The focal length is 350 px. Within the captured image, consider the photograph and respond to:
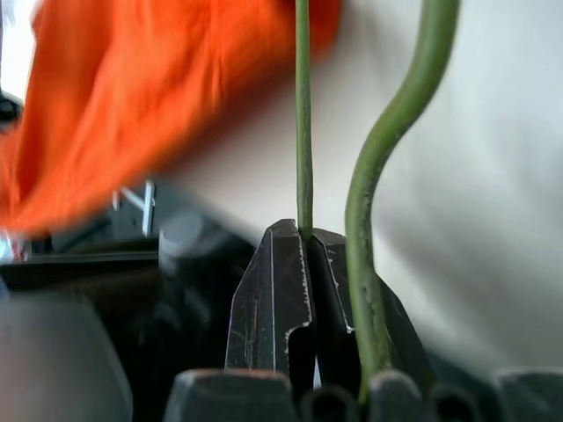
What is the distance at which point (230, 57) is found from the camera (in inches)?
5.85

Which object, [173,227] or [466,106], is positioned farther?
[173,227]

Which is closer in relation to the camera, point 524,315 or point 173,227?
point 524,315

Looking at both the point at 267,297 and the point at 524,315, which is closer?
the point at 267,297

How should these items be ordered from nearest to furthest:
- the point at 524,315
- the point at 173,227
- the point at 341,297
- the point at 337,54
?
the point at 341,297 < the point at 524,315 < the point at 337,54 < the point at 173,227

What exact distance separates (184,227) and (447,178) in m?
0.34

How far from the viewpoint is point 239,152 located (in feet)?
0.61

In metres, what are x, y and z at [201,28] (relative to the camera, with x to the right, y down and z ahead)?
(-0.033, -0.080, 0.153)

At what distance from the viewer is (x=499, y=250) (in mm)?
115

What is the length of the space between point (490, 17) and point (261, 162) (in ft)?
0.35

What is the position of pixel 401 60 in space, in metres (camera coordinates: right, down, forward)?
(0.048, -0.058, 0.134)

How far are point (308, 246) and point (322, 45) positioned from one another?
10.9 cm

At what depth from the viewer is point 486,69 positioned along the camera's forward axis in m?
0.12

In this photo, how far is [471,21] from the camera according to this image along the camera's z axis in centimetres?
11.7

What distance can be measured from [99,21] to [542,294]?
0.29m

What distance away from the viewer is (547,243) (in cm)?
10.7

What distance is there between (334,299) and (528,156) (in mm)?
90

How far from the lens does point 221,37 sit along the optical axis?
0.486ft

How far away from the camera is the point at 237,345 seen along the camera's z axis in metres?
0.06

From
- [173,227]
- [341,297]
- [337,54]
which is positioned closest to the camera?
[341,297]

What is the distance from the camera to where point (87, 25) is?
23.8cm

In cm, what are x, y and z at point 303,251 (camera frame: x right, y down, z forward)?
(0.5, 0.8, 7.0)

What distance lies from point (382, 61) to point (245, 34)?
57 millimetres
